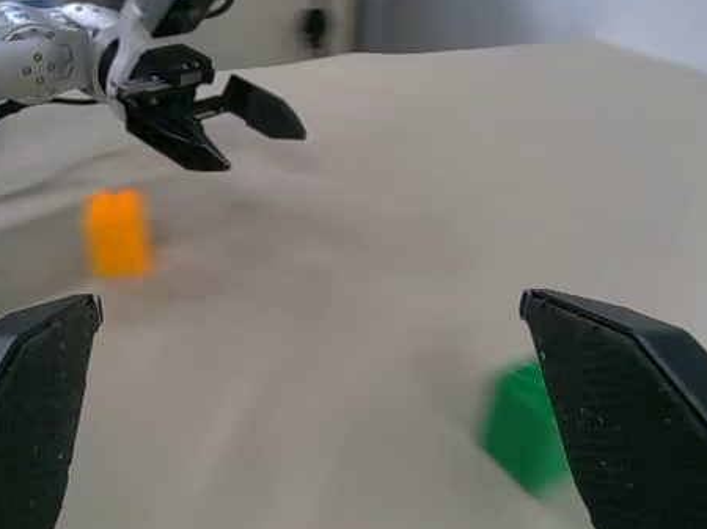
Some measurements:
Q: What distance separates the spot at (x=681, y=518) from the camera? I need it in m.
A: 0.070
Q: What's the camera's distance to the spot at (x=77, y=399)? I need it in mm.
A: 88
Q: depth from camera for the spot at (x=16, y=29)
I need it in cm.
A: 35.8
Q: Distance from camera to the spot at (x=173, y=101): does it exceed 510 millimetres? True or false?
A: False.
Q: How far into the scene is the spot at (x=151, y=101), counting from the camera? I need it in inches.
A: 14.6
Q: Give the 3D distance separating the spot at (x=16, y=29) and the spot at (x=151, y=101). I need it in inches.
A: 3.7
